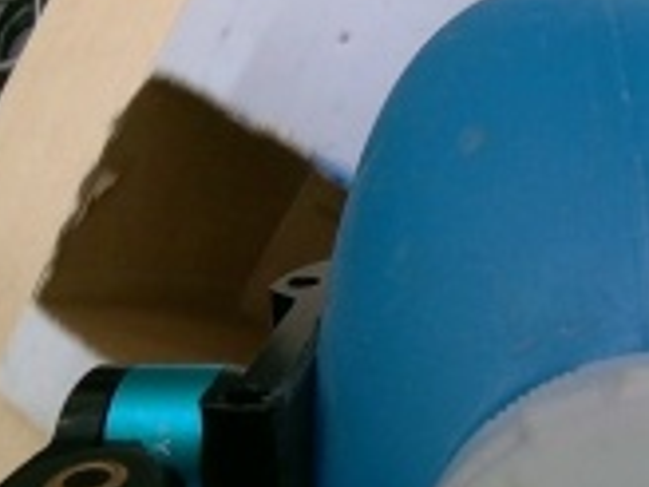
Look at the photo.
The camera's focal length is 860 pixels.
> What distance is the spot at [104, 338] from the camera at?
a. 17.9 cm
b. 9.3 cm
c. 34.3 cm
c.
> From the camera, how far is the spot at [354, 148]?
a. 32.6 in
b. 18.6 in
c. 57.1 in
b.
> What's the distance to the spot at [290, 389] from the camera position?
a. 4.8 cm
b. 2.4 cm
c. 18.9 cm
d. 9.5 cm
d.
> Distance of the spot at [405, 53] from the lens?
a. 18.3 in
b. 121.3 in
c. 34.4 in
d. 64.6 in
a.
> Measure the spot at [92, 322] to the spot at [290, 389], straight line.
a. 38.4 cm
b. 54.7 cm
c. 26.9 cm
c.
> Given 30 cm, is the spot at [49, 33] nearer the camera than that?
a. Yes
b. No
b.
